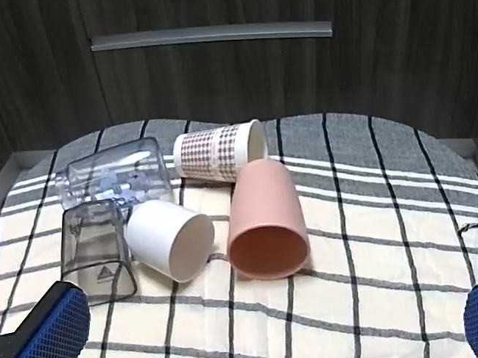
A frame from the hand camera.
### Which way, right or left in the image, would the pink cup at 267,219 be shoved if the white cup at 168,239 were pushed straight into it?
Right.

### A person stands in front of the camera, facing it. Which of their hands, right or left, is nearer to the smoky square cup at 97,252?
Right.

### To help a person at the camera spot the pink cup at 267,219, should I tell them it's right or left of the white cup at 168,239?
Right.

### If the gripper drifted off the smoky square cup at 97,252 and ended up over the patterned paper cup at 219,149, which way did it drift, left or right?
Right.

